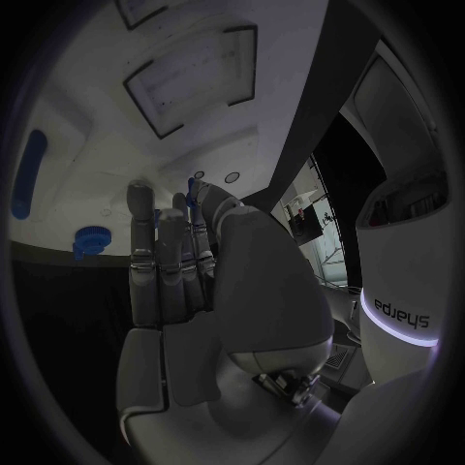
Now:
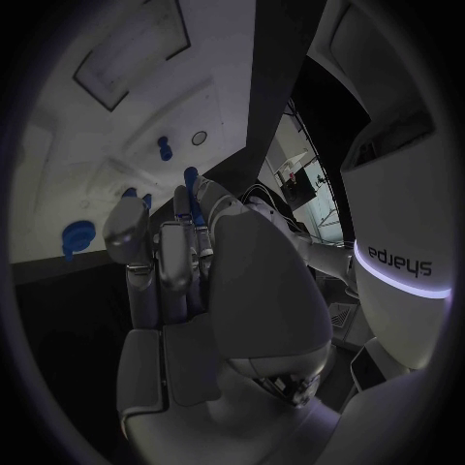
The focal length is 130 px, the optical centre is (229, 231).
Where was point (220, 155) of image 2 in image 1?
[244, 193]
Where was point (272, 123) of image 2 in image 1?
[295, 169]
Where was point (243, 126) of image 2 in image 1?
[271, 170]
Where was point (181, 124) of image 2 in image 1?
[220, 163]
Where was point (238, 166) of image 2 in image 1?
[257, 202]
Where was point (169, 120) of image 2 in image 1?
[210, 158]
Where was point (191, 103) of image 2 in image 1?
[234, 146]
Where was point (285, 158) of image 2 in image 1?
[295, 194]
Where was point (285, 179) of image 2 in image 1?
[293, 214]
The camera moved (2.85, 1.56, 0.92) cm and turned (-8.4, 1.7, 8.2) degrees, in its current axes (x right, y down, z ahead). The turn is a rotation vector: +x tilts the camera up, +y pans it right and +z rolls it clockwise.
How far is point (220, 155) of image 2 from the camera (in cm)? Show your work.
Match in image 1: (244, 193)
Lens distortion: too large to triangulate
Estimated depth ≈ 22.8 cm
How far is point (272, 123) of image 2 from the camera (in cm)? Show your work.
Match in image 1: (295, 169)
Lens distortion: too large to triangulate
Estimated depth ≈ 22.7 cm
